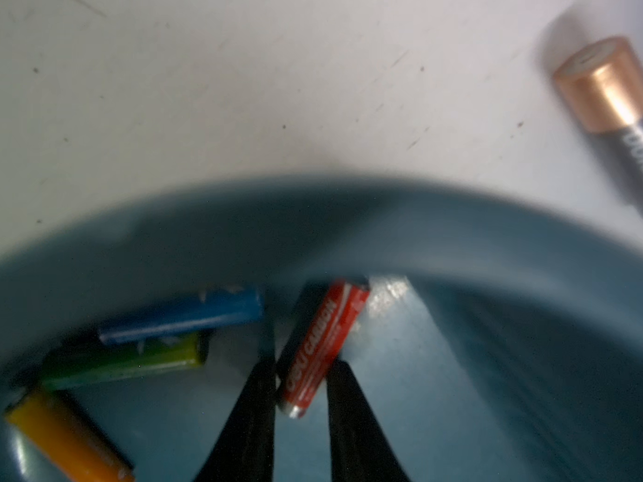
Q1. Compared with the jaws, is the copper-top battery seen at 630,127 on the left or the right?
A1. right

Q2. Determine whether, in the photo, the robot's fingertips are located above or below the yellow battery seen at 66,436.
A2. above

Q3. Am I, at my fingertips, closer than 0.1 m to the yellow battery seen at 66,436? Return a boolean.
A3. true

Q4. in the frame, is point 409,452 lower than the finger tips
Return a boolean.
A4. true

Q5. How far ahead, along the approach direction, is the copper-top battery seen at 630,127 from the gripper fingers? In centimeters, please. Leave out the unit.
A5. 1.1

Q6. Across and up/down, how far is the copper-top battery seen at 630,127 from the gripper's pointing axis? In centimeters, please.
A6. 7.7 to the right; 6.9 up

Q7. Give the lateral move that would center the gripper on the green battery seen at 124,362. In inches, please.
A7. 1.9 to the left

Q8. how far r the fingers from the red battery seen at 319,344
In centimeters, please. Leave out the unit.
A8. 1.5

